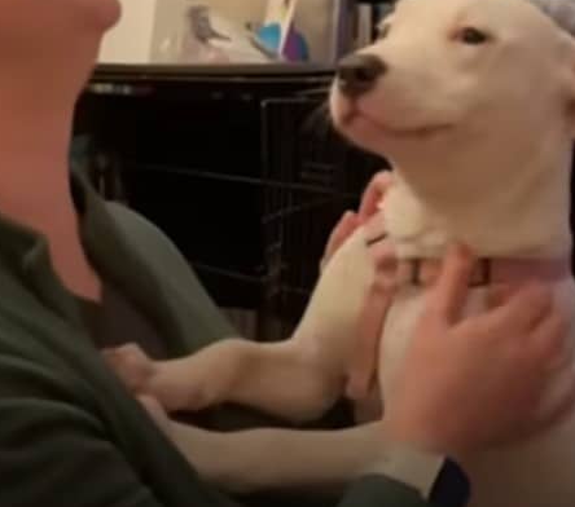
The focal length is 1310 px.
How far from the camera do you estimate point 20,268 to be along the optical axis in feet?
2.82

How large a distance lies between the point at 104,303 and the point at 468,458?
0.33 metres

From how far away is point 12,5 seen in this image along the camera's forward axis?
938mm

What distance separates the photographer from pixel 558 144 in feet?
4.03

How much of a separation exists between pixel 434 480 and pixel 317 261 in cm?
85

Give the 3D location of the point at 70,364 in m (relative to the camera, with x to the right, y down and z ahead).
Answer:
(-0.13, 0.07, 0.81)

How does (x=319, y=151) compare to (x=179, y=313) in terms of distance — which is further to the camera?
(x=319, y=151)

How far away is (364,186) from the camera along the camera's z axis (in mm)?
1685

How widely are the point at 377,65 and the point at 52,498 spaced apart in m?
0.56

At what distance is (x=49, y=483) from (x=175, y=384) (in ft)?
1.30

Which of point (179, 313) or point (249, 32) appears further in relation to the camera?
point (249, 32)

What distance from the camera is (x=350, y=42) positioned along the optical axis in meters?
3.32

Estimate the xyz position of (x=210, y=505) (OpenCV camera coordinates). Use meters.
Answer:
(-0.05, 0.17, 0.88)

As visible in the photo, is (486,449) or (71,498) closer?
(71,498)

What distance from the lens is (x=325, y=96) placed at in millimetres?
1592

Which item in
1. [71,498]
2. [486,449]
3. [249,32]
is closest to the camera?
[71,498]

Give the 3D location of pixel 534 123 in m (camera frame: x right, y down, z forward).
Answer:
(0.23, -0.12, 1.21)

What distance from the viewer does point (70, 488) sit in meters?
0.73

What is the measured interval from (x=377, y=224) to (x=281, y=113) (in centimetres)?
50

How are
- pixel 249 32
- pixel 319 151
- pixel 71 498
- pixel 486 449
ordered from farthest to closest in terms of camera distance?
pixel 249 32 > pixel 319 151 > pixel 486 449 > pixel 71 498

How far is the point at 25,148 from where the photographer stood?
98cm

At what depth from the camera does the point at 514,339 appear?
106 centimetres

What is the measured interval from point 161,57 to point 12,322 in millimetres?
1474
